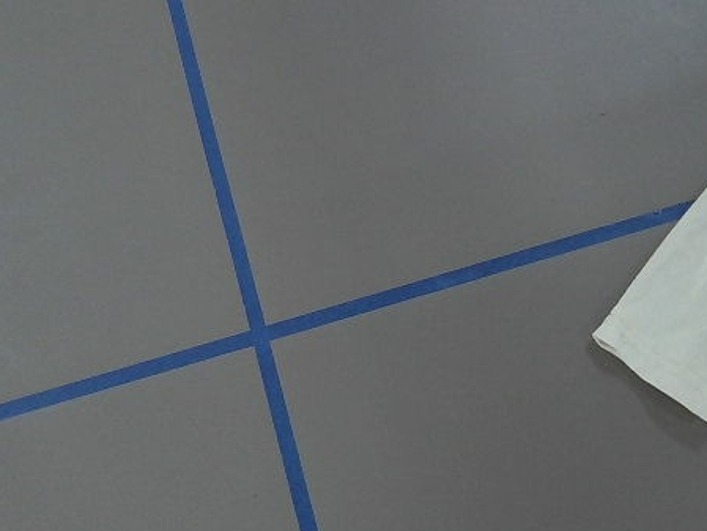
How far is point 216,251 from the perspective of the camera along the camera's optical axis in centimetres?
47.8

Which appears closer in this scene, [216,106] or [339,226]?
[339,226]

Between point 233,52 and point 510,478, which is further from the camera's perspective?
point 233,52

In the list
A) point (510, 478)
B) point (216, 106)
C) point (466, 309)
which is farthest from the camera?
point (216, 106)

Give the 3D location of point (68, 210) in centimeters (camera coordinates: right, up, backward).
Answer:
(-18.6, 3.6, -49.4)

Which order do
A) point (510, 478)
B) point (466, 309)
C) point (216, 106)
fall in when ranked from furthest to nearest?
1. point (216, 106)
2. point (466, 309)
3. point (510, 478)

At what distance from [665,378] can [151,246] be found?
1.085 ft

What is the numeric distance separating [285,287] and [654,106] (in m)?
0.275

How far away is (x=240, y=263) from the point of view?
1.558 ft

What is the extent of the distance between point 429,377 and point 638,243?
6.31 inches

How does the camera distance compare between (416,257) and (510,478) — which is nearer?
(510,478)

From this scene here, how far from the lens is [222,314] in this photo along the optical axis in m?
0.466

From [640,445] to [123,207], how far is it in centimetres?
35.9

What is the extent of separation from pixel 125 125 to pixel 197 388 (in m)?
0.188

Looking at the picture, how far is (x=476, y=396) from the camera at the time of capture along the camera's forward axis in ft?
1.446

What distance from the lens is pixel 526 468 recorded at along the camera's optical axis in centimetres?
42.7

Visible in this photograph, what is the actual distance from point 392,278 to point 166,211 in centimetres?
15.5

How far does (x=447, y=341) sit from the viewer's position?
1.481 feet

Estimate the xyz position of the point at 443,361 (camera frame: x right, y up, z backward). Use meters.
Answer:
(0.055, -0.059, -0.448)

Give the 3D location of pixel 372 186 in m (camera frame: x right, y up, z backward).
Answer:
(0.013, 0.052, -0.483)

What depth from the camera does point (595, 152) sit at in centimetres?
47.9

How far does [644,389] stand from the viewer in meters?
0.434

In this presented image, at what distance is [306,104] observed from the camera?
1.651ft
